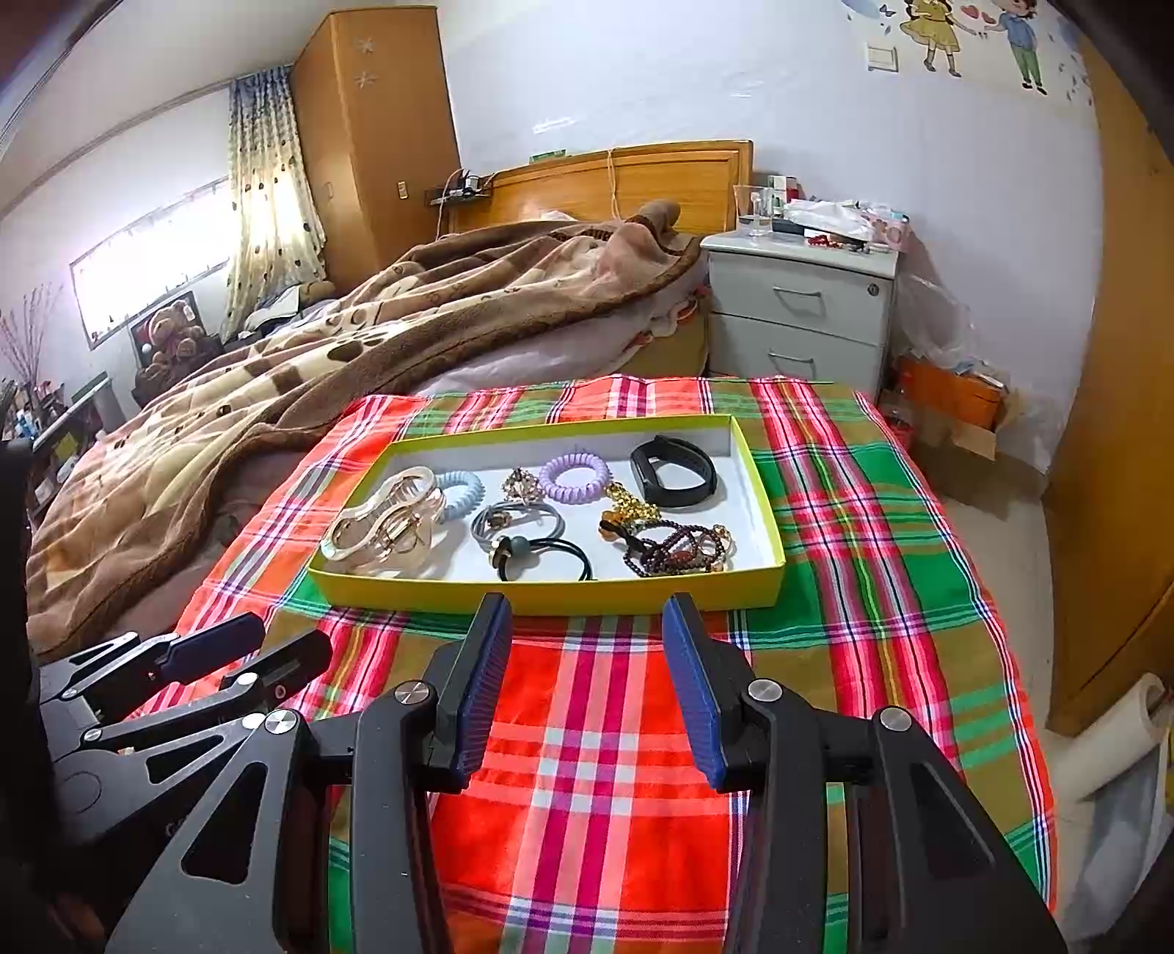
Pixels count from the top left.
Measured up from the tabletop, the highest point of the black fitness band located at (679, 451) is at 2 centimetres.
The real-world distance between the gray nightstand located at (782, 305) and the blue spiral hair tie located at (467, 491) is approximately 76 centimetres.
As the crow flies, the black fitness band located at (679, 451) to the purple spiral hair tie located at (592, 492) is 7 centimetres.
